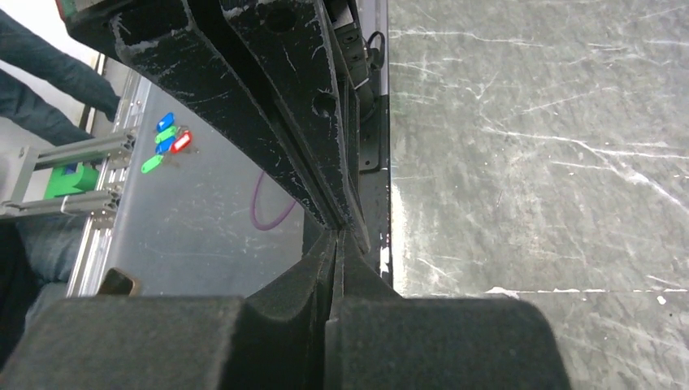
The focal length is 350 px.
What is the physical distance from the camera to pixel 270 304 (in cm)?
7.2

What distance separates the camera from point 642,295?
1.077 feet

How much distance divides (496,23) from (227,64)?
0.496 m

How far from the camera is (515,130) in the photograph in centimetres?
42.3

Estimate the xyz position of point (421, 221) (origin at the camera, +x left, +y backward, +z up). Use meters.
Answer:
(-0.085, -0.428, -0.034)

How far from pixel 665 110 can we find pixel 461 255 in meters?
0.266

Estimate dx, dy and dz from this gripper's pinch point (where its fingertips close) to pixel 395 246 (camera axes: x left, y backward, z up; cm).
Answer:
(-6.0, -28.0, -4.6)

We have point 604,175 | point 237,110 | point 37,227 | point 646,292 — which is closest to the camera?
point 237,110

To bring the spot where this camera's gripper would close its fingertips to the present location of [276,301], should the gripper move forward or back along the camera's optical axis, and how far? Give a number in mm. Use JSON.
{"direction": "back", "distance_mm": 75}

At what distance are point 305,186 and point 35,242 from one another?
976 mm

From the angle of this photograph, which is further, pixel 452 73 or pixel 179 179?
pixel 179 179

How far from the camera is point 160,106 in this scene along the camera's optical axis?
68.9cm

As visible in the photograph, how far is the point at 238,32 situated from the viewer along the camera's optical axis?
84 mm

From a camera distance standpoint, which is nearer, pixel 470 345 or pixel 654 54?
pixel 470 345

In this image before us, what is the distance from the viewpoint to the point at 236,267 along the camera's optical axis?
0.498 meters

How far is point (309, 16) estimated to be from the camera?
3.36 inches

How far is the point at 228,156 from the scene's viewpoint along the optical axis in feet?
1.891

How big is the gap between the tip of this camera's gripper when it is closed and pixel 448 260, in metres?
0.284

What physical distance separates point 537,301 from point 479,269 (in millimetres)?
63

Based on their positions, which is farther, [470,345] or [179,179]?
[179,179]

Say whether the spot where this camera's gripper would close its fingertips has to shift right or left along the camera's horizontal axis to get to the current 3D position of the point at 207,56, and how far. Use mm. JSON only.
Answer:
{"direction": "left", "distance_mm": 30}

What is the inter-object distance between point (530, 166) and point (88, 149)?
2.576 ft

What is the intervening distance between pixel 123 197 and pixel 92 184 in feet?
0.360

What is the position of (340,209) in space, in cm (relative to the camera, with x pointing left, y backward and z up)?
(0.4, -14.3, -0.6)

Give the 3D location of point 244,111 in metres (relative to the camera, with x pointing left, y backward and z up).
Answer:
(0.033, -0.108, 0.025)

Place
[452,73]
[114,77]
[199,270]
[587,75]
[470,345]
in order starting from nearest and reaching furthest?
[470,345] < [587,75] < [452,73] < [199,270] < [114,77]

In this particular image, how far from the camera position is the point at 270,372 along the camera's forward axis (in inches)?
1.77
